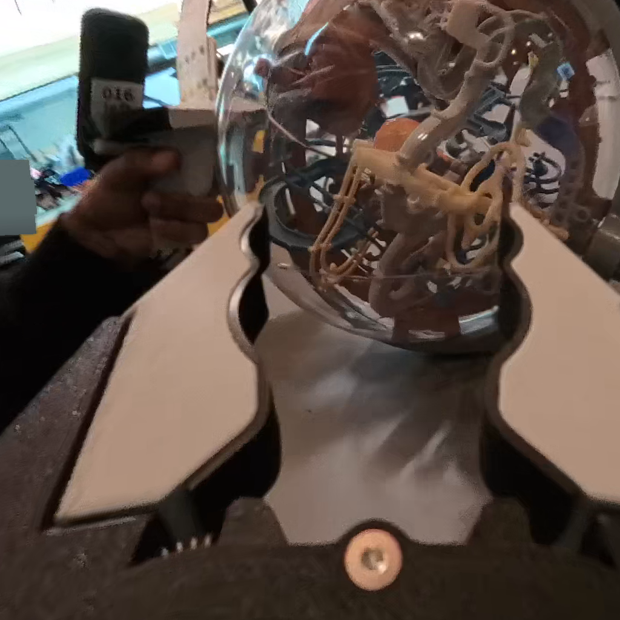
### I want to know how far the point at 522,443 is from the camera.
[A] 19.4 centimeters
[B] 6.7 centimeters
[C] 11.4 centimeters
B

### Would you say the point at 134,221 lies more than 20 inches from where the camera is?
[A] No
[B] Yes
A

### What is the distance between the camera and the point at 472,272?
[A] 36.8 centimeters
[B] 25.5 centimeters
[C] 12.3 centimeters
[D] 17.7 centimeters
D

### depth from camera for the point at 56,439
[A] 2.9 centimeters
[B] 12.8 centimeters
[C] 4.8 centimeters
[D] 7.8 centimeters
D

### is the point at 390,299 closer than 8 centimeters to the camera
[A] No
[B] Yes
A

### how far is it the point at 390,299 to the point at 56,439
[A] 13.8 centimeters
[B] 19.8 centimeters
A

